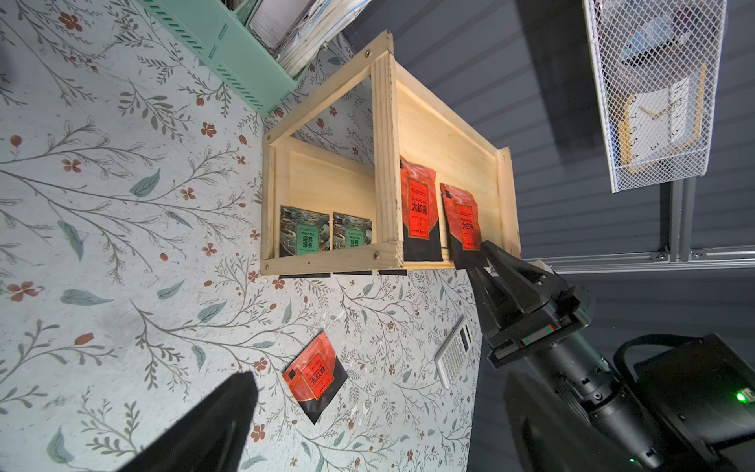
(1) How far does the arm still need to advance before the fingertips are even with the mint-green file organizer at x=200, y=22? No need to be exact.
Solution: Roughly 11 inches ahead of the tips.
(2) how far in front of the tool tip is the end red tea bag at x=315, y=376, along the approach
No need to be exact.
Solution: About 8 inches.
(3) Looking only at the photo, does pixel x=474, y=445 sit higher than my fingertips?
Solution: No.
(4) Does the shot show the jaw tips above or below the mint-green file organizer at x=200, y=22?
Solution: In the shot, the jaw tips are below the mint-green file organizer at x=200, y=22.
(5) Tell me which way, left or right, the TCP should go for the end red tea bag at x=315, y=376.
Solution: Left, judging by the image.
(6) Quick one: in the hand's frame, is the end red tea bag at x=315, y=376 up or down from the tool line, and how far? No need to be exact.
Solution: The up/down offset of the end red tea bag at x=315, y=376 from the tool axis, in the gripper frame, is 10 inches down.
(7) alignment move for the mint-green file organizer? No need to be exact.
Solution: The move is 7 inches to the left and 6 inches up.
